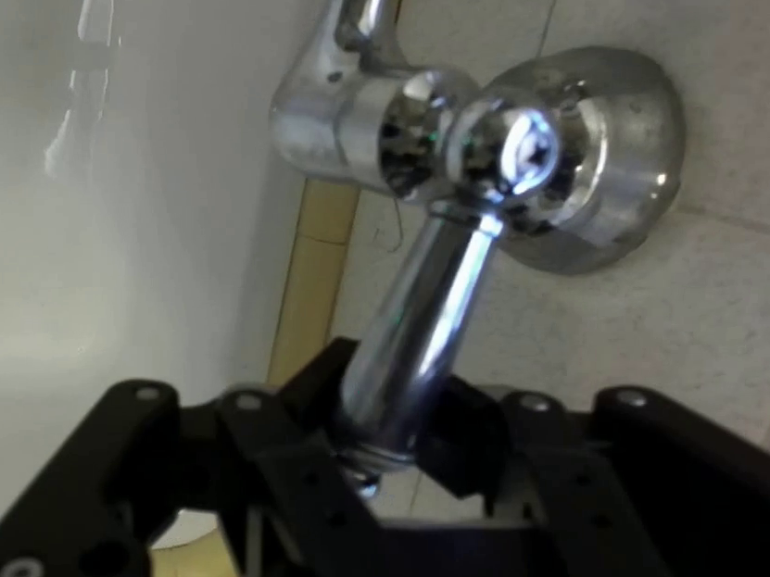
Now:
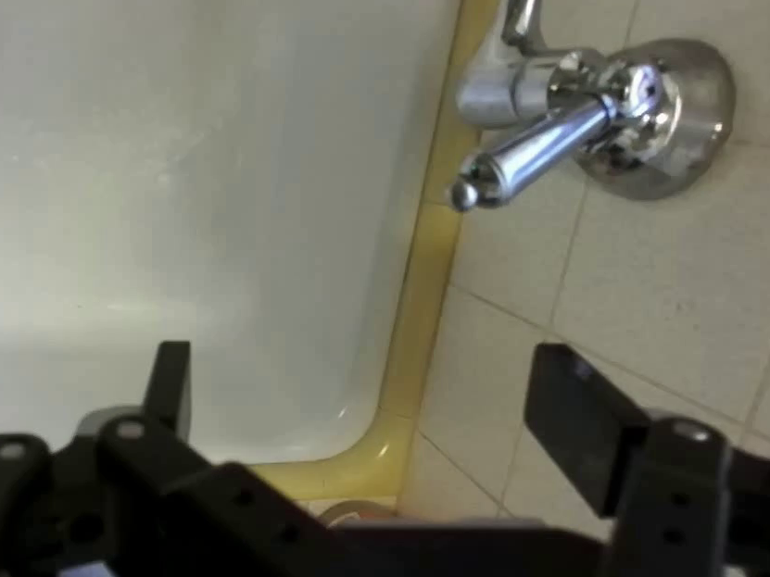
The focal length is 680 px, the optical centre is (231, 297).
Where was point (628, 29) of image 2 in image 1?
[545, 26]
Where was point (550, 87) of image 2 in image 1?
[384, 130]
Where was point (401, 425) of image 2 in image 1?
hidden
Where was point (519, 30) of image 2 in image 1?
[362, 28]
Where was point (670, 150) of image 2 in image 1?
[591, 211]
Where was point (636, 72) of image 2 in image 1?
[515, 121]
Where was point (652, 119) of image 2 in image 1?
[563, 171]
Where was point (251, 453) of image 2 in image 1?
hidden
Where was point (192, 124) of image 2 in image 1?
[35, 122]
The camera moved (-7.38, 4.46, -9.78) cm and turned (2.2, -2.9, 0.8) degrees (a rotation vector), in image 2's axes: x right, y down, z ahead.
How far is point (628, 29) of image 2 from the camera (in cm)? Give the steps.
Match in image 1: (545, 26)
Lens distortion: small
With the camera's turn undone = (545, 26) rotated by (-2.2, 2.9, -0.8) degrees = (579, 45)
Shift in x = 579 - 628 = -49 px
Pixels from centre = 579 - 231 = 348 px
Depth = (focal length * move right - pixels from centre * move ahead) / shift = (680 * (-7.38) - 348 * (-9.78)) / (-49) = (-5018.4 - (-3403.44)) / (-49) = -1614.96 / (-49) = 33.0 cm
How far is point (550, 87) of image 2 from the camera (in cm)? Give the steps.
Match in image 1: (384, 130)
Lens distortion: small
With the camera's turn undone = (384, 130) rotated by (-2.2, 2.9, -0.8) degrees = (417, 153)
Shift in x = 417 - 550 = -133 px
Pixels from centre = 417 - 231 = 186 px
Depth = (focal length * move right - pixels from centre * move ahead) / shift = (680 * (-7.38) - 186 * (-9.78)) / (-133) = (-5018.4 - (-1819.08)) / (-133) = -3199.32 / (-133) = 24.1 cm
